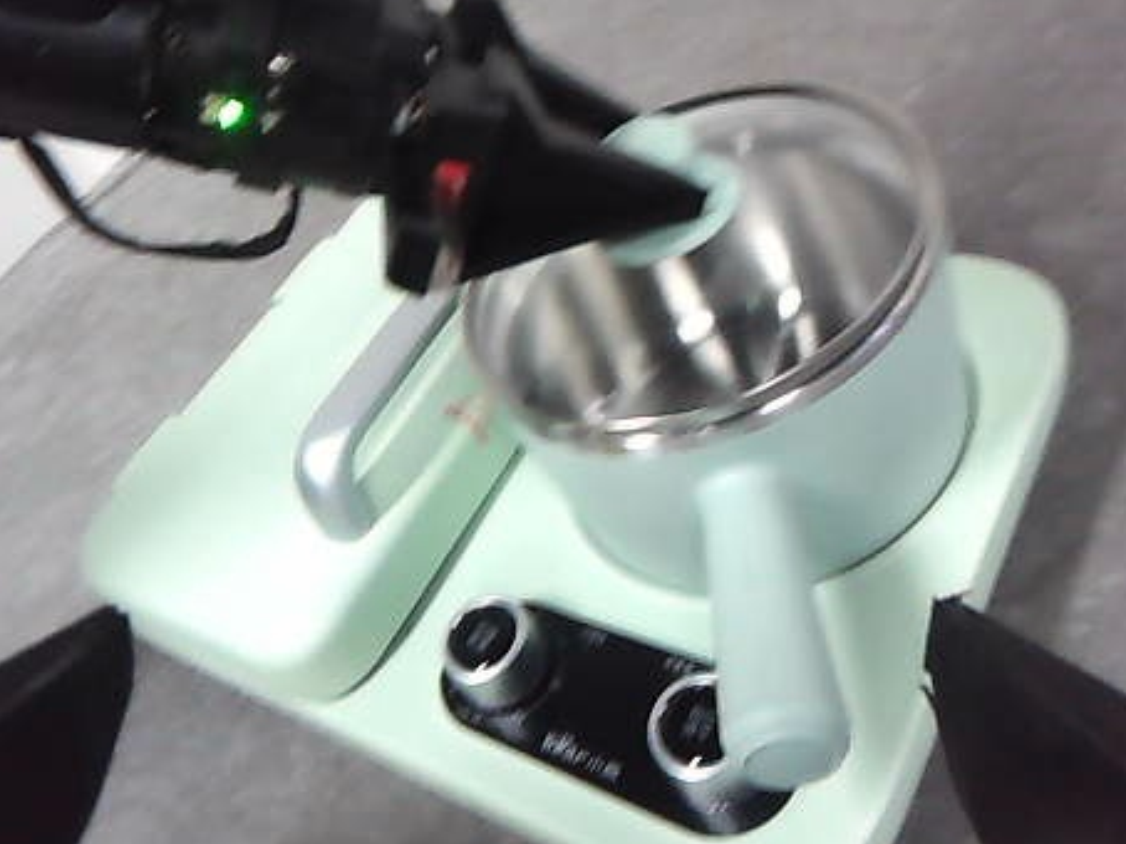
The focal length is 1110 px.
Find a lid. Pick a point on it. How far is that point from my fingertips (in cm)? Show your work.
Where the fingertips would meet: at (537, 640), depth ≈ 12.3 cm
Lid: at (653, 338), depth ≈ 39.0 cm
Ahead = object depth − fingertip depth = 39.0 − 12.3 = 26.7 cm
Right of the fingertips ≈ 4.3 cm
Down from the fingertips ≈ -4.1 cm
Distance = √(ahead² + right² + down²) = √(26.7² + 4.3² + (-4.1)²) = 27.4 cm
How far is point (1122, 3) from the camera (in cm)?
58.3
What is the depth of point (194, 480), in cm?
48.1
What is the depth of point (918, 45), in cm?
63.1
